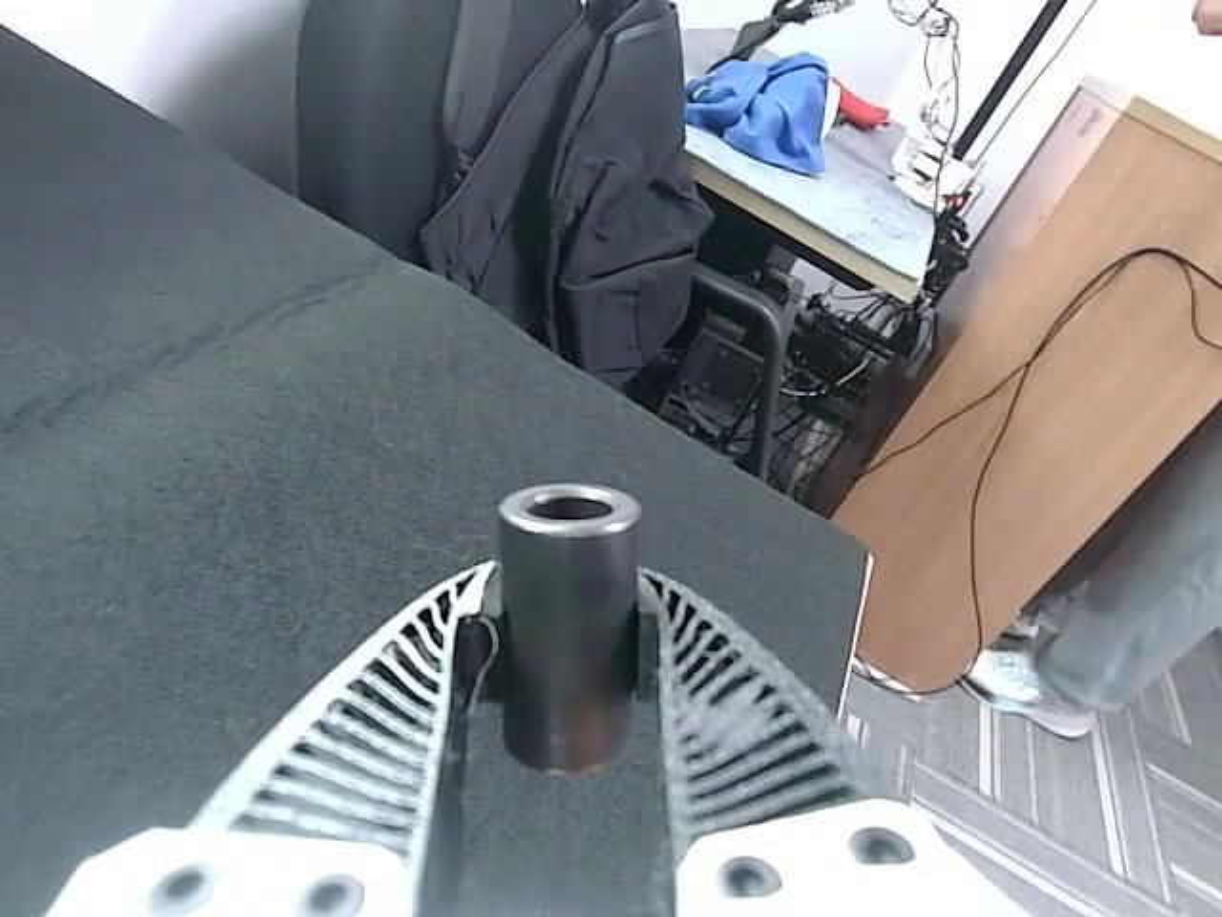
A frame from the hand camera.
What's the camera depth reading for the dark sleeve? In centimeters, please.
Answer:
11.6
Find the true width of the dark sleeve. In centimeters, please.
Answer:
1.9
